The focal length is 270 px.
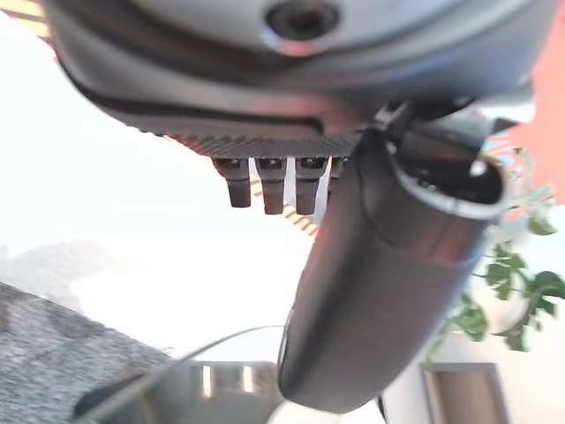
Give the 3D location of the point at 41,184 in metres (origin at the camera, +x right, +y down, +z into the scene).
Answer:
(-0.395, -0.062, 0.410)

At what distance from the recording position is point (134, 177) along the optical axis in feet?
1.743

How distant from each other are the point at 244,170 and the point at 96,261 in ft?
1.466

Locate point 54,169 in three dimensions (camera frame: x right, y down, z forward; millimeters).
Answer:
(-391, -89, 428)

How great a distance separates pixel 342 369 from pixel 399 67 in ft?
0.231

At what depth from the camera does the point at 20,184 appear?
390 millimetres

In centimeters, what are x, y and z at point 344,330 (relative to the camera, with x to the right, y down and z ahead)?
(1.2, 2.5, 6.2)

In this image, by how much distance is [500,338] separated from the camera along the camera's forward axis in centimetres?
103.2

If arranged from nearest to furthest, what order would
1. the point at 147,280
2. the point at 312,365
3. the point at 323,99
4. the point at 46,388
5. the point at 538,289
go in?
the point at 323,99, the point at 312,365, the point at 46,388, the point at 147,280, the point at 538,289

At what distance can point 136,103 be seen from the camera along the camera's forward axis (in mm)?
54

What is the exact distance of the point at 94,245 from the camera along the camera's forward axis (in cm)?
45.1

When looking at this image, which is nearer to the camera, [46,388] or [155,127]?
[155,127]

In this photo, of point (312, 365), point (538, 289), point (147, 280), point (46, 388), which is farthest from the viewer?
point (538, 289)

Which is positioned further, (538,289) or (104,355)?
(538,289)

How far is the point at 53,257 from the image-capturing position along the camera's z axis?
0.401 m

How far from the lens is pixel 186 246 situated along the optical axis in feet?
1.945

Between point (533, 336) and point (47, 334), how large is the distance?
1.400m

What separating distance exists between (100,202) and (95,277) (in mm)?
132

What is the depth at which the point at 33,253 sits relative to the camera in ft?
1.255

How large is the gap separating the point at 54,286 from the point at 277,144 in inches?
19.14

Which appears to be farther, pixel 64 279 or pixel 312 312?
pixel 64 279

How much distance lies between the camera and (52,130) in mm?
438

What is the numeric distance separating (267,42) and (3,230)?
0.513 meters
